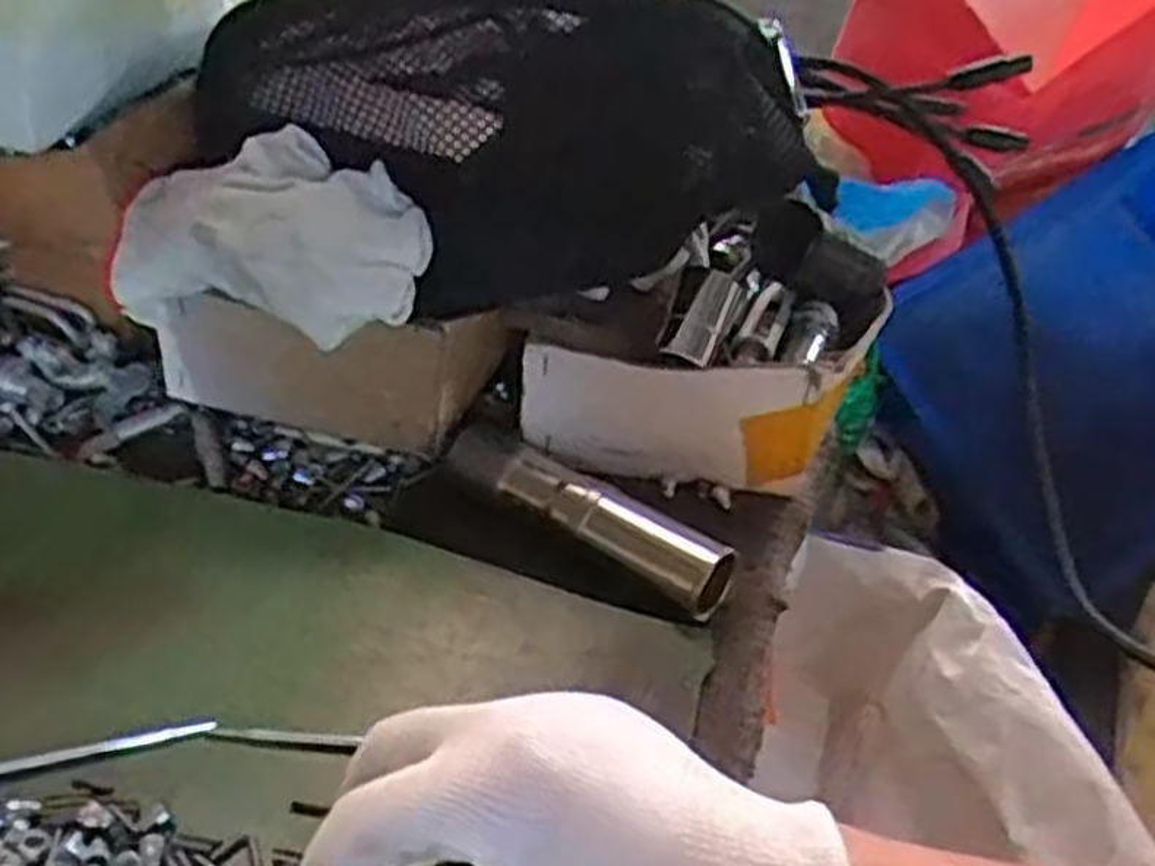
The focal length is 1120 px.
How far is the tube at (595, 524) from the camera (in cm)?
42.7
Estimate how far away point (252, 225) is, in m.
0.404
